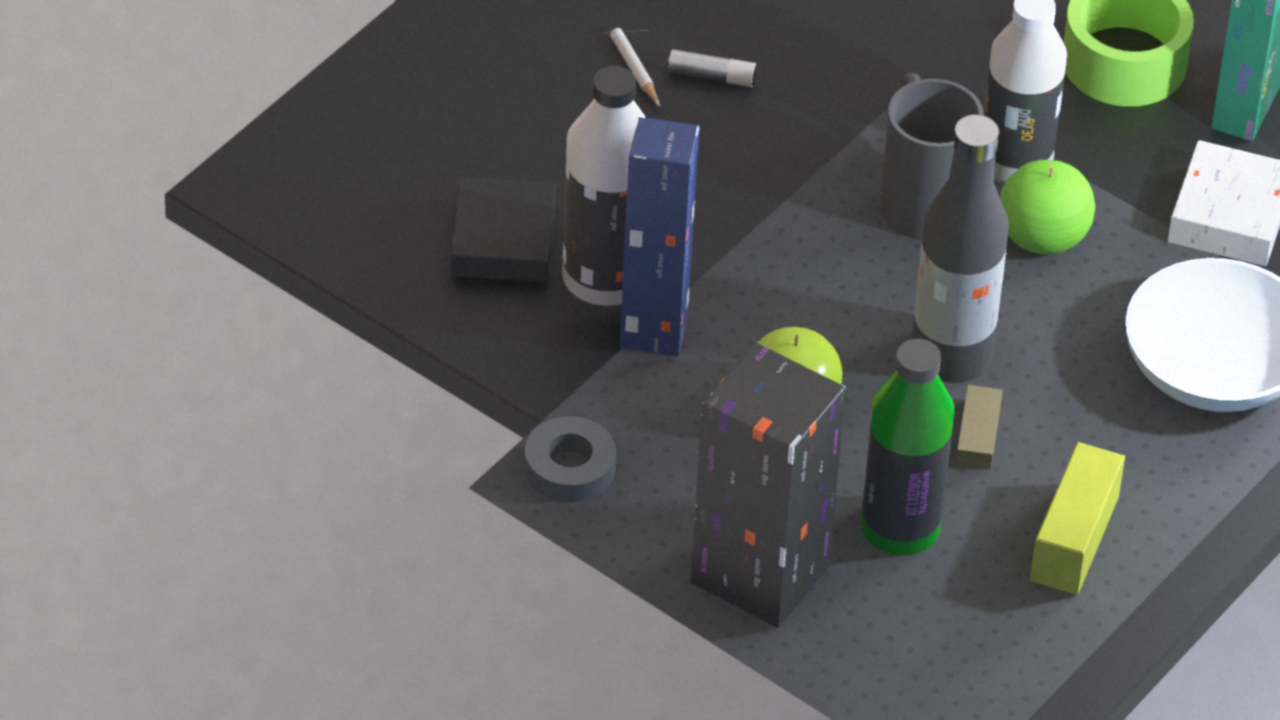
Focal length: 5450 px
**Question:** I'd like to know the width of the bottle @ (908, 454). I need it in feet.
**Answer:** 0.2 ft

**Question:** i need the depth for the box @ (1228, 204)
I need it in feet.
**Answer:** 13.3 ft

